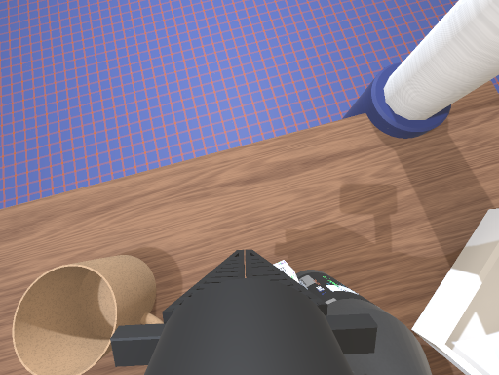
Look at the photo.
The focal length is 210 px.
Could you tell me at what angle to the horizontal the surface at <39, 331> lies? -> about 90 degrees
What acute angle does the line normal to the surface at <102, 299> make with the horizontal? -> about 90 degrees
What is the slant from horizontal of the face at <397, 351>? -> about 59 degrees
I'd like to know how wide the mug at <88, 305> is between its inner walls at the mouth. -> about 0.077 meters
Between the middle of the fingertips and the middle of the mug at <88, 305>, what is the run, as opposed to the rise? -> about 0.147 meters
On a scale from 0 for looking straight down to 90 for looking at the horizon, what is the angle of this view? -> about 11 degrees
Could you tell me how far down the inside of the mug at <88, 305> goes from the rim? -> about 0.056 meters
